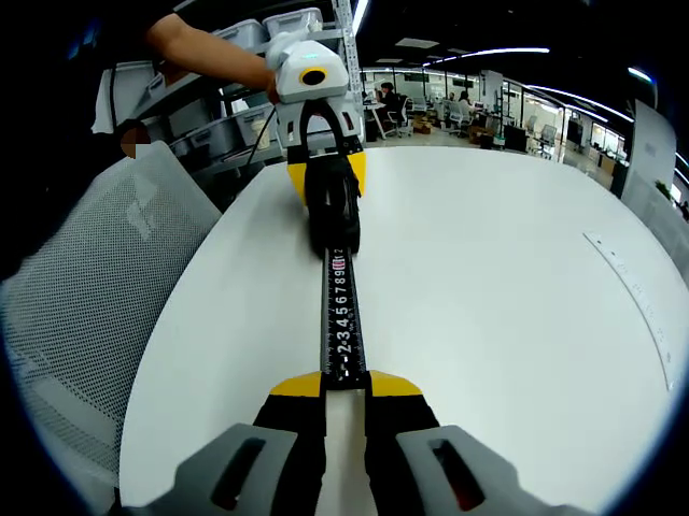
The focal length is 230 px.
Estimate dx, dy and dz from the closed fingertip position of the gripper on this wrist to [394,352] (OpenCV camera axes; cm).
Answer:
(2.6, -0.4, 1.6)

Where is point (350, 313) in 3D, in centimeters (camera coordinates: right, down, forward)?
(0.1, 3.3, 15.3)

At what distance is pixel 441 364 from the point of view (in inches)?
5.07

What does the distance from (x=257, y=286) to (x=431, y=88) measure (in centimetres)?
636.6

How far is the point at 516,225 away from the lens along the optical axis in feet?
0.77

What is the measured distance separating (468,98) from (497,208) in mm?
5697

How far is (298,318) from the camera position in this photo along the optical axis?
0.17m

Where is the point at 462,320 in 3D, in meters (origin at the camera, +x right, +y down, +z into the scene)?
(0.084, 0.041, 0.151)

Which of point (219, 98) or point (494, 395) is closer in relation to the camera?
point (494, 395)

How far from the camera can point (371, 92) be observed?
3481 millimetres

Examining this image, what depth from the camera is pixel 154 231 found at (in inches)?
8.96

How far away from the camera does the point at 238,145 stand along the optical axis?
117.3cm

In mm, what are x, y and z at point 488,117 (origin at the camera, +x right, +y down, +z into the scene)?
(2830, -3007, 3245)

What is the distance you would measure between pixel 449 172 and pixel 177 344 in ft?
1.59

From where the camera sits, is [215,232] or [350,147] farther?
[215,232]

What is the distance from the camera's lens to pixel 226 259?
9.58 inches

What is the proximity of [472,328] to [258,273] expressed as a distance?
19.9 centimetres

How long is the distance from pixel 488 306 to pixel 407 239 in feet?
0.36

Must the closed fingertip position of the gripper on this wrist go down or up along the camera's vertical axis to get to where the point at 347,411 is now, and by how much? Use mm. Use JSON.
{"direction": "down", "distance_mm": 24}

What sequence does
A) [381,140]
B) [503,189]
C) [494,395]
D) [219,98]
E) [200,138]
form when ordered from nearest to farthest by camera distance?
1. [494,395]
2. [503,189]
3. [200,138]
4. [219,98]
5. [381,140]

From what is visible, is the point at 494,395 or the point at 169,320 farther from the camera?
the point at 169,320

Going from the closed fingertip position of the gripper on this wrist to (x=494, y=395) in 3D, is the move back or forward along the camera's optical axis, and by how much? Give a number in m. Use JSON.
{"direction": "back", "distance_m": 0.021}

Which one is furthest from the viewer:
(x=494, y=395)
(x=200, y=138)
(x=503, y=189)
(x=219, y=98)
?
(x=219, y=98)

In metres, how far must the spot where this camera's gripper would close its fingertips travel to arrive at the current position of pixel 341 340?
0.02

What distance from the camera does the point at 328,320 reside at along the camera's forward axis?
0.15m

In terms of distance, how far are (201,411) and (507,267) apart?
11.33 inches

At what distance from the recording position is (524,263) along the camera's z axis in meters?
0.18
